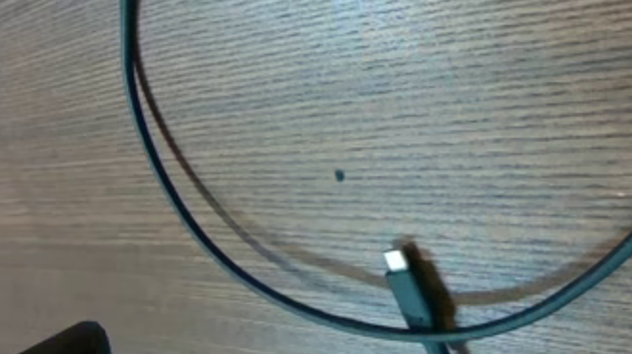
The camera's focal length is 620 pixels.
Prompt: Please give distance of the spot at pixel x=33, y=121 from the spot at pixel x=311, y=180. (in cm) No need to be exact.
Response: approx 15 centimeters

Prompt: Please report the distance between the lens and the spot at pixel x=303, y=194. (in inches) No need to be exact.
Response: Roughly 8 inches from the viewpoint.

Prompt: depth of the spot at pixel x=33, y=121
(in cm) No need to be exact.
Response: The camera is 29 centimeters from the spot at pixel x=33, y=121.

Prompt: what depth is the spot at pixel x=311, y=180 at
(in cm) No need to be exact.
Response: I'd estimate 20 centimeters.

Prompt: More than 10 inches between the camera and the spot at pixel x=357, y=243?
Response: no

